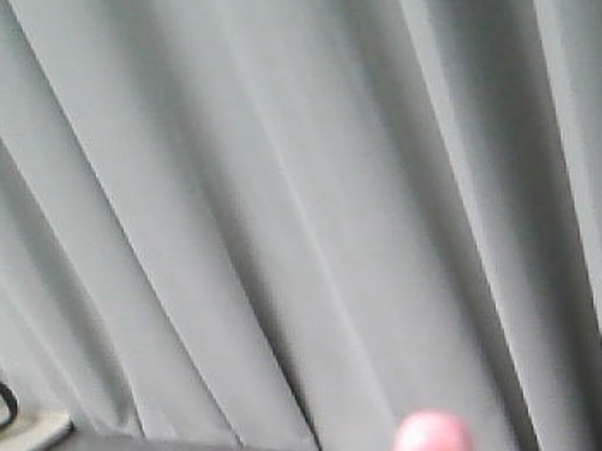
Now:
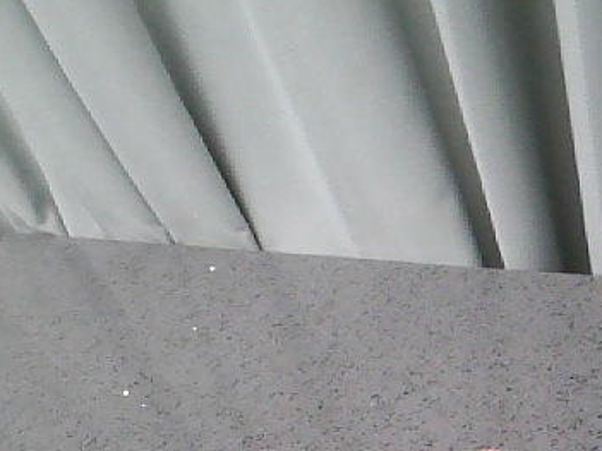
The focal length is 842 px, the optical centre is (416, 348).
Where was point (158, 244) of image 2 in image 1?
[228, 446]
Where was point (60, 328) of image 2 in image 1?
out of view
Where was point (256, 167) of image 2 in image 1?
[322, 380]
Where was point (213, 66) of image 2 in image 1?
[291, 296]
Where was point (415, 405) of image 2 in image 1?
out of view
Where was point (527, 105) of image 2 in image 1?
[566, 333]
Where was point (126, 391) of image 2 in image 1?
out of view
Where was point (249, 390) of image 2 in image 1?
out of view
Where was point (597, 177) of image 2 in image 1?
out of view
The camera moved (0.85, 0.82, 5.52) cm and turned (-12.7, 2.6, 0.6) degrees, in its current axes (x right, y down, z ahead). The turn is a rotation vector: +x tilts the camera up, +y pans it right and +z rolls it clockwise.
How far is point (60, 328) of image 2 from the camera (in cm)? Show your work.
In image 1: out of view, so can't triangulate
Estimated depth ≈ 66.1 cm
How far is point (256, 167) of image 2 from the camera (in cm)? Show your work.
In image 1: (322, 380)
Lens distortion: small
Corrected for the turn = (322, 380) rotated by (12.7, -2.6, -0.6) degrees = (280, 192)
Disparity in y = 192 − 167 = 25 px
Pixels from centre = 192 − 348 = -156 px
Depth = (focal length × move down − pixels from centre × move ahead) / disparity = (842 × 0.82 − (-156) × 5.52) / 25 = (690.44 − (-861.12)) / 25 = 1551.56 / 25 = 62.1 cm
